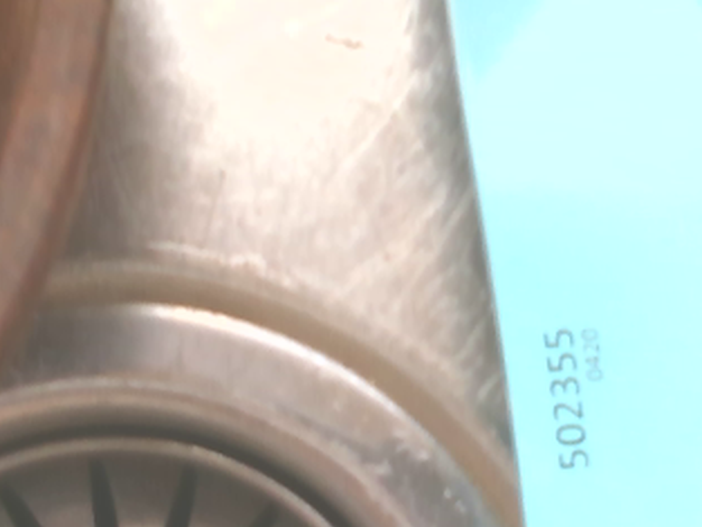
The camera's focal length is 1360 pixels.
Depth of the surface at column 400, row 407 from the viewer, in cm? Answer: It's about 17.4 centimeters away.
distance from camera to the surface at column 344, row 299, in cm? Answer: Close to 17.4 centimeters.
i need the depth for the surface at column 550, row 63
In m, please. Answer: Close to 0.170 meters.
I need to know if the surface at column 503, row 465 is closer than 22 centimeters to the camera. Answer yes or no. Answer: yes
